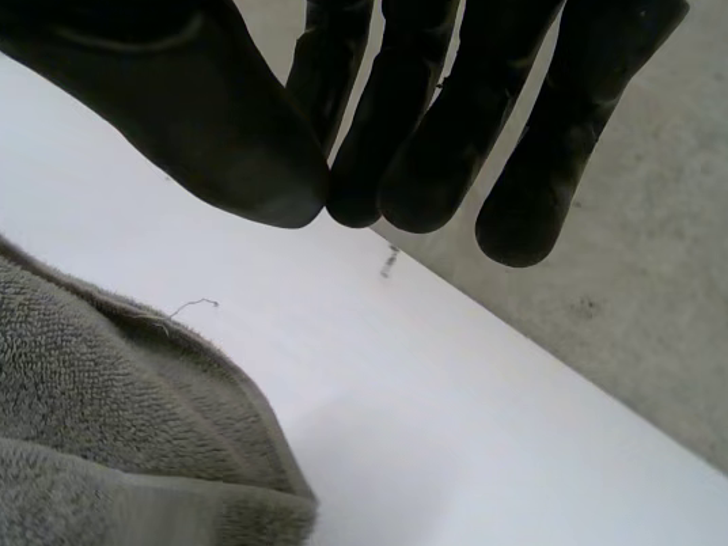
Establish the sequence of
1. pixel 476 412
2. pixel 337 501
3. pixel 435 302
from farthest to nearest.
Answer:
pixel 435 302, pixel 476 412, pixel 337 501

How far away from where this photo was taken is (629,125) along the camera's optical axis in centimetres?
58.6

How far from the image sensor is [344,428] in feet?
1.17

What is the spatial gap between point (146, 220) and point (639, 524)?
49.2 cm

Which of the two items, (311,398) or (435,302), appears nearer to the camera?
(311,398)

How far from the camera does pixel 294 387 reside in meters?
0.37

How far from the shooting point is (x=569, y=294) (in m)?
0.64

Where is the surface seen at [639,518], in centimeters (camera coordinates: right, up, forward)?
(21.8, -19.5, 43.0)

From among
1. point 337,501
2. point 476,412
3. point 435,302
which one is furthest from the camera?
point 435,302

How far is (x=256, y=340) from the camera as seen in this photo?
0.40 m

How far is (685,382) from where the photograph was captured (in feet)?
1.95

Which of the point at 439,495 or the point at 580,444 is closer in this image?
the point at 439,495

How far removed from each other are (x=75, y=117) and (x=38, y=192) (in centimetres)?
23.0

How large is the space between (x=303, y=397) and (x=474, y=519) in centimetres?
13.4

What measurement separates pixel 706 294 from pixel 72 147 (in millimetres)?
695

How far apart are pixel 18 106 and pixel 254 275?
14.99 inches

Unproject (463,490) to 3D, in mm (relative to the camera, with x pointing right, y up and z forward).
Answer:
(65, -143, 353)

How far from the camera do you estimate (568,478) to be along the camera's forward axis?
42.9cm

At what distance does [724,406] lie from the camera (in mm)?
578

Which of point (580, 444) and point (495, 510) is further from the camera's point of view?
point (580, 444)

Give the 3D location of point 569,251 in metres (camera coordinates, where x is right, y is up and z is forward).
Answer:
(0.241, 0.025, 0.634)

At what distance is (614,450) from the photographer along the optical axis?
0.51m

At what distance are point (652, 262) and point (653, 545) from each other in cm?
30.1
